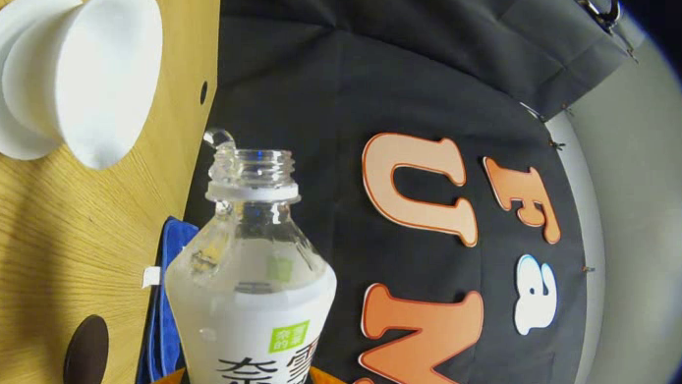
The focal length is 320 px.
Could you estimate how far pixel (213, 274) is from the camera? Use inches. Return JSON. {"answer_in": 3.2}
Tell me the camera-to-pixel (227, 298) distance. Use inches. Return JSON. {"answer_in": 3.0}
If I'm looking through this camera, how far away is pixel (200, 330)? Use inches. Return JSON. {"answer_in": 3.0}
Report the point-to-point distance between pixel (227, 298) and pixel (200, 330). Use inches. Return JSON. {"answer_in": 0.6}
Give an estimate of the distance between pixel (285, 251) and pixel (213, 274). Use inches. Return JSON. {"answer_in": 0.9}
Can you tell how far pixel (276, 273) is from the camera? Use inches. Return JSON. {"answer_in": 3.3}
